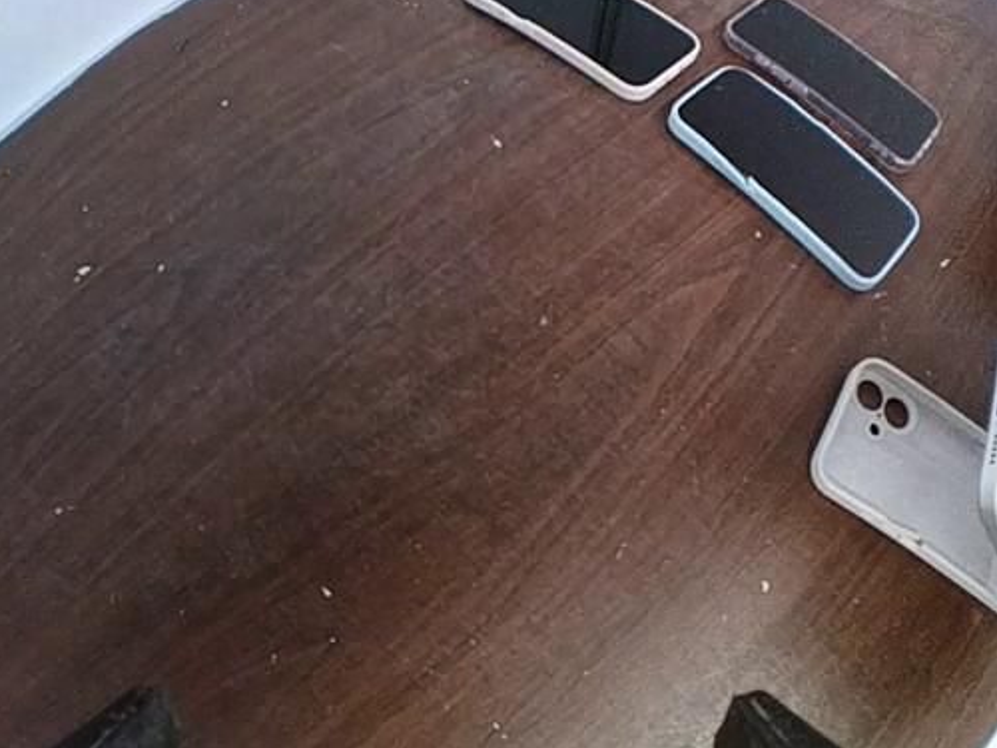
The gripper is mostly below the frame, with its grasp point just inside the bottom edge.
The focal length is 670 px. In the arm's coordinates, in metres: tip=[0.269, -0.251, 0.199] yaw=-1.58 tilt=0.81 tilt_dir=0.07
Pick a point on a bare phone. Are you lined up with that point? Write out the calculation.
Bare phone: pixel (804, 52)
Where the gripper would land if lowered vertically: (486, 681)
Offset right in the picture ≈ 0.219 m
Offset up in the picture ≈ 0.353 m
Picture right, in the arm's axes = (cos(yaw), sin(yaw)) = (cos(-1.58), sin(-1.58)) = (-0.009, -1.000)
Picture up, in the arm's axes = (-sin(yaw), cos(yaw)) = (1.000, -0.009)
Move = offset right × picture right + offset up × picture up = 0.219 × (-0.009, -1.000) + 0.353 × (1.000, -0.009) = (0.351, -0.222) m
Goal = tip + move = (0.269, -0.251) + (0.351, -0.222) = (0.620, -0.473) m
Distance to move = √(0.351² + (-0.222)²) = 0.415 m
Lined up (within 0.02 m)? 0.415 ≥ 0.02, so no
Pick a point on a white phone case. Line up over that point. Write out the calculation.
White phone case: pixel (906, 479)
Where the gripper would land if lowered vertically: (486, 681)
Offset right in the picture ≈ 0.209 m
Offset up in the picture ≈ 0.078 m
Picture right, in the arm's axes = (cos(yaw), sin(yaw)) = (cos(-1.58), sin(-1.58)) = (-0.009, -1.000)
Picture up, in the arm's axes = (-sin(yaw), cos(yaw)) = (1.000, -0.009)
Move = offset right × picture right + offset up × picture up = 0.209 × (-0.009, -1.000) + 0.078 × (1.000, -0.009) = (0.076, -0.210) m
Goal = tip + move = (0.269, -0.251) + (0.076, -0.210) = (0.345, -0.461) m
Distance to move = √(0.076² + (-0.210)²) = 0.223 m
Lined up already (within 0.02 m)? 0.223 ≥ 0.02, so no
